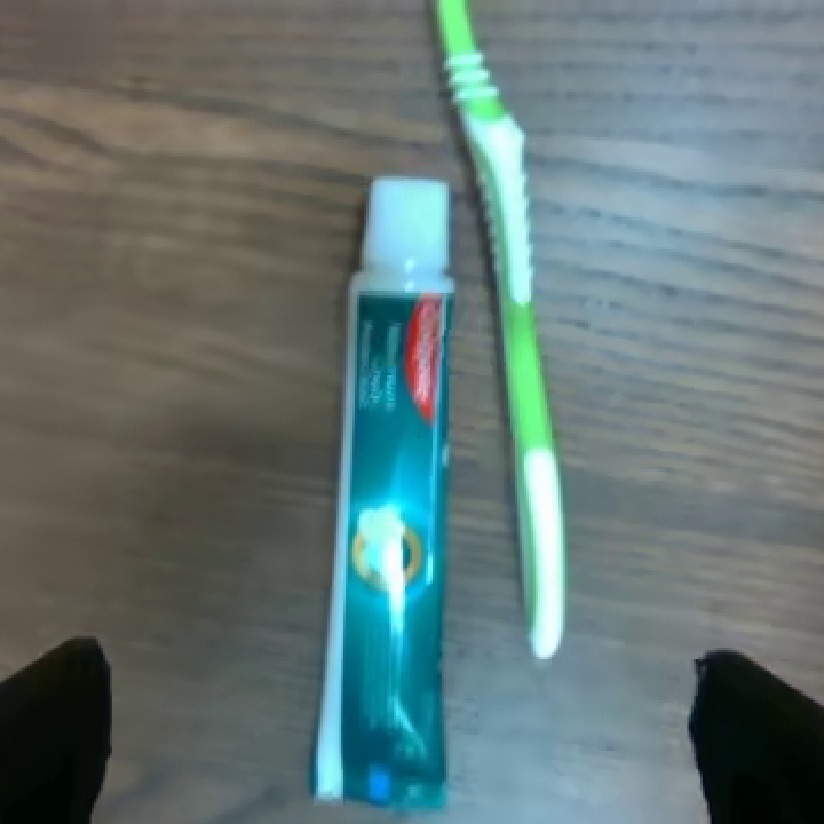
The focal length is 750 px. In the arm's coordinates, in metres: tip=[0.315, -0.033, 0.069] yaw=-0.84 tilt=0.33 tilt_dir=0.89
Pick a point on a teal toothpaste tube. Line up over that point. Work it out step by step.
Teal toothpaste tube: at (387, 490)
Going straight down, the gripper lands at: (419, 539)
Offset right in the image ~ -0.006 m
Offset up in the image ~ 0.011 m
Image right, in the arm's axes = (cos(yaw), sin(yaw)) = (cos(-0.84), sin(-0.84)) = (0.667, -0.745)
Image up, in the arm's axes = (-sin(yaw), cos(yaw)) = (0.745, 0.667)
Move = offset right * image right + offset up * image up = -0.006 * (0.667, -0.745) + 0.011 * (0.745, 0.667) = (0.004, 0.012) m
Goal = tip + move = (0.315, -0.033) + (0.004, 0.012) = (0.319, -0.021) m
Distance to move = sqrt(0.004**2 + 0.012**2) = 0.013 m
Lined up already (within 0.02 m)? 0.013 < 0.02, so yes
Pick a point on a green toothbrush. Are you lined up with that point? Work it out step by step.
Green toothbrush: at (509, 300)
Going straight down, the gripper lands at: (419, 539)
Offset right in the image ~ 0.018 m
Offset up in the image ~ 0.050 m
Image right, in the arm's axes = (cos(yaw), sin(yaw)) = (cos(-0.84), sin(-0.84)) = (0.667, -0.745)
Image up, in the arm's axes = (-sin(yaw), cos(yaw)) = (0.745, 0.667)
Move = offset right * image right + offset up * image up = 0.018 * (0.667, -0.745) + 0.050 * (0.745, 0.667) = (0.049, 0.020) m
Goal = tip + move = (0.315, -0.033) + (0.049, 0.020) = (0.364, -0.013) m
Distance to move = sqrt(0.049**2 + 0.020**2) = 0.053 m
Lined up (within 0.02 m)? 0.053 >= 0.02, so no
